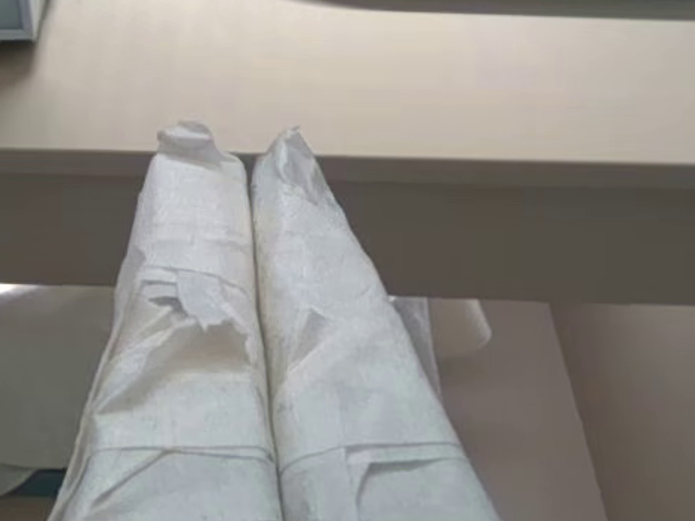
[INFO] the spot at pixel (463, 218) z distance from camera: 18 in.
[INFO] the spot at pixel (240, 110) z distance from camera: 17 in.
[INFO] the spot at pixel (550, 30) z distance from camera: 20 in.
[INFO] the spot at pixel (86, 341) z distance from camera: 27 in.
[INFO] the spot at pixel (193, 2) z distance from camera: 19 in.
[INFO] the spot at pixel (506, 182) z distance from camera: 17 in.
